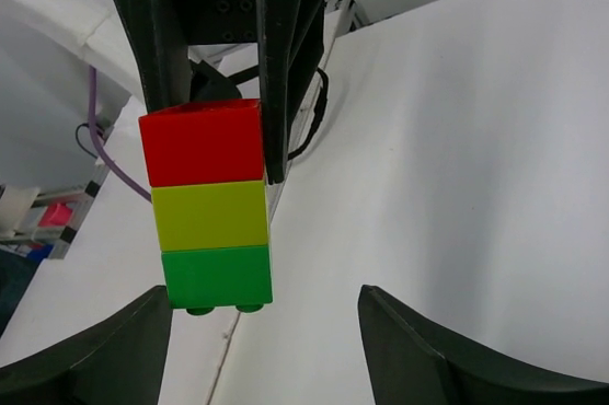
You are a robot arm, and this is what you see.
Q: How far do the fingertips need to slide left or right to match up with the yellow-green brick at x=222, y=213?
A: 1.1cm left.
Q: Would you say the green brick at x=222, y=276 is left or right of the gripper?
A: Left.
